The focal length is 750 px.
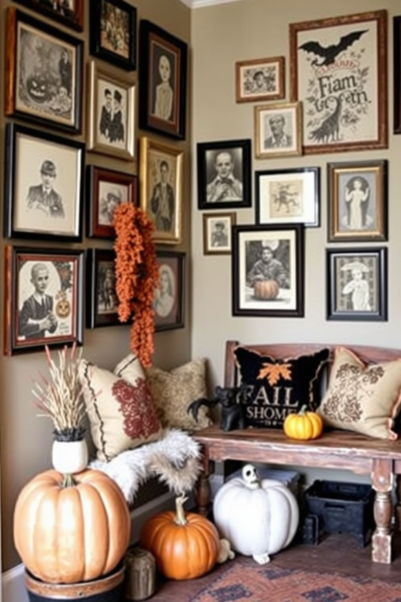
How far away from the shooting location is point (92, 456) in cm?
345

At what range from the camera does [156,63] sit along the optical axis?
160 inches

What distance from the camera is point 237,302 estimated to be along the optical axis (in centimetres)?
439

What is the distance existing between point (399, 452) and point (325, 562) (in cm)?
62

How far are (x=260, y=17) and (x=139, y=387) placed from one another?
2.30 meters

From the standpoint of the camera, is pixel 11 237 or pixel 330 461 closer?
pixel 11 237

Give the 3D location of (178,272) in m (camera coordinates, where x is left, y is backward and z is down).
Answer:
(0.13, -4.35, -0.16)

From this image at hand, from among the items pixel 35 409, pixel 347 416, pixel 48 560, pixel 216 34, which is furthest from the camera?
pixel 216 34

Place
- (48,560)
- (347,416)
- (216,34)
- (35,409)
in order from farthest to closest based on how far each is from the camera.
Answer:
(216,34) > (347,416) > (35,409) > (48,560)

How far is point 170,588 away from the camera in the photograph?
319 cm

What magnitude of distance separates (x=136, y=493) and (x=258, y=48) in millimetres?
2596

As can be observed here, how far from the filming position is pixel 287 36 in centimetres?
425

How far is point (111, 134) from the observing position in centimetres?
363

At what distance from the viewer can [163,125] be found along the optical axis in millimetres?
4137

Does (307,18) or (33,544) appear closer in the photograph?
(33,544)

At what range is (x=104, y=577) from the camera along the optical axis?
8.92ft

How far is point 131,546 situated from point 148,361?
0.89 metres

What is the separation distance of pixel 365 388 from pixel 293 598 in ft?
3.64

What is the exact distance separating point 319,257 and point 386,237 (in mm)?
384

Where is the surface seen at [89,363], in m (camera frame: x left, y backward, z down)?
(0.50, -3.38, 0.28)

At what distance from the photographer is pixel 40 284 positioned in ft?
10.2

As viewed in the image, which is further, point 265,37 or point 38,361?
point 265,37

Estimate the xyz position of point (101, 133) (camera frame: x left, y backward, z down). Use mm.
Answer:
(470, -3543, -793)
